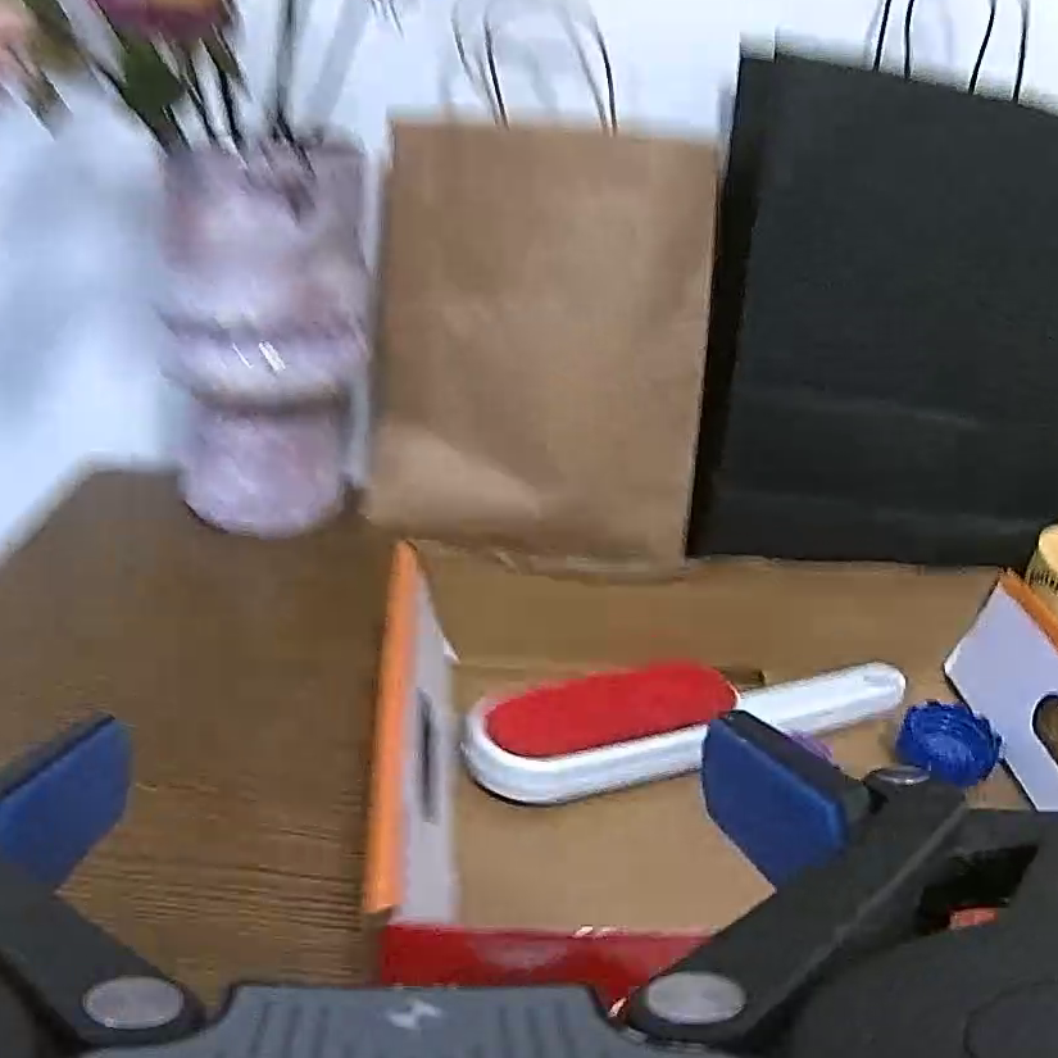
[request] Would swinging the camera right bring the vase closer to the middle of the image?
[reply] no
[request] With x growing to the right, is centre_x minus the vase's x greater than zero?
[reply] yes
